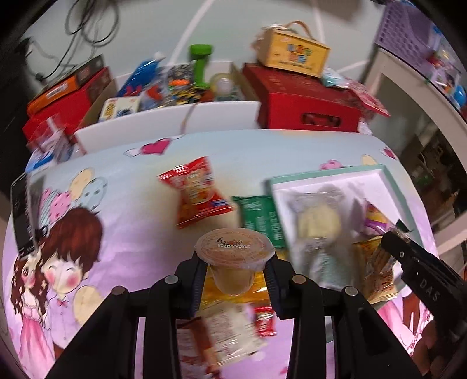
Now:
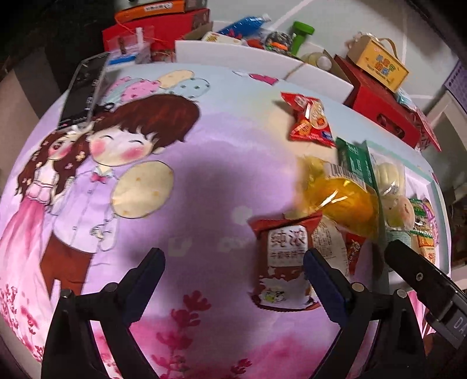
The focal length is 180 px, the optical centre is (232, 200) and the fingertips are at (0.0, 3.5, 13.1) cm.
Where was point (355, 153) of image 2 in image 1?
[256, 209]
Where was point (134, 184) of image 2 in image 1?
[81, 307]
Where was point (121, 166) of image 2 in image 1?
[70, 292]
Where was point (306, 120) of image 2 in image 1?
[185, 204]
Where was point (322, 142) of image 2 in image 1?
[216, 212]
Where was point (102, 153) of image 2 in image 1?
[54, 283]
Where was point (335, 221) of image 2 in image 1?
[235, 302]
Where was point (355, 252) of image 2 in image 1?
[266, 320]
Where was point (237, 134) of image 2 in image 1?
[136, 238]
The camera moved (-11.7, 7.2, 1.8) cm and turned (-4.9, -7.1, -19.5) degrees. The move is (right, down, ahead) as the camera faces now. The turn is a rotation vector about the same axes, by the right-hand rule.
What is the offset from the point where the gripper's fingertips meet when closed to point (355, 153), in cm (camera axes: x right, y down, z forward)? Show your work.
Match in image 1: (256, 209)
Lens distortion: too large to triangulate
Depth ≈ 20.1 cm
Right of the camera ≈ 17.2 cm
Down from the camera ≈ -6.5 cm
Offset = (right, down, depth) - fingertips = (17.2, -6.5, 20.1) - (0.0, 3.5, 13.1) = (17.2, -10.0, 7.0) cm
Between the fingers? no
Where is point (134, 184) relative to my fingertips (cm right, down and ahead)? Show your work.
Match in image 1: (81, 307)
Lens distortion: too large to triangulate
Depth ≈ 16.0 cm
Right of the camera ≈ -9.9 cm
Down from the camera ≈ -1.6 cm
Offset = (right, down, depth) - fingertips = (-9.9, -1.6, 16.0) - (0.0, 3.5, 13.1) = (-9.9, -5.1, 2.9) cm
Between the fingers? no
